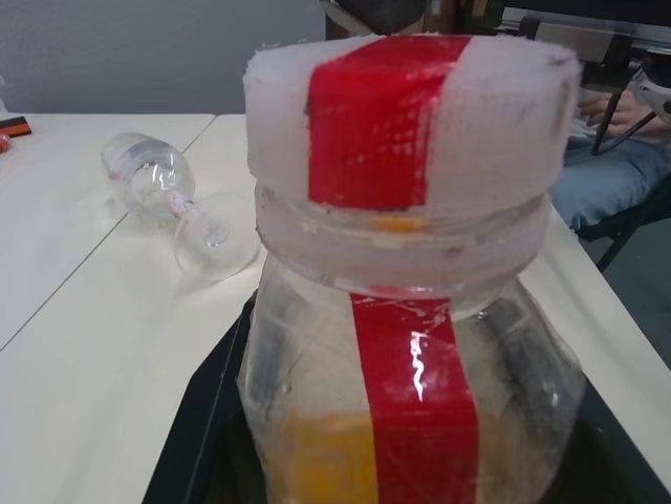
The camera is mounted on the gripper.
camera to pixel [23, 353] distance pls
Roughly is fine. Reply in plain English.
The range from the camera to pixel [23, 353] is 25 cm.
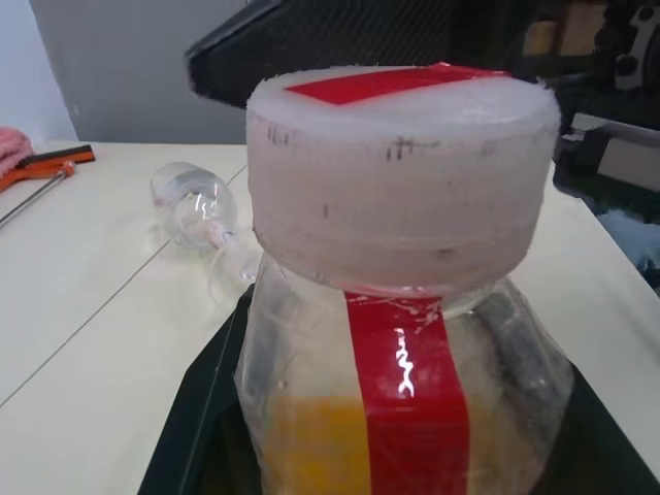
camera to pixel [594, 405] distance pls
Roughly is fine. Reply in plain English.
The range from the camera to pixel [594, 405] is 6 cm.
